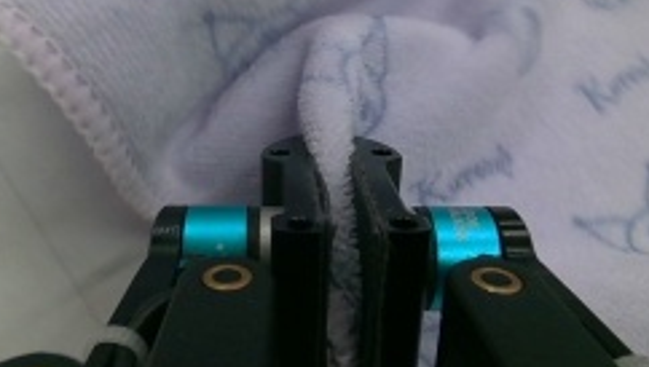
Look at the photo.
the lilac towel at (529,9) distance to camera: 15 cm
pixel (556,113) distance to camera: 14 cm
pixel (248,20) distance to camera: 11 cm
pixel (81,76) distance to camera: 8 cm
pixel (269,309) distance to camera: 7 cm
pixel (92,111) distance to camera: 8 cm
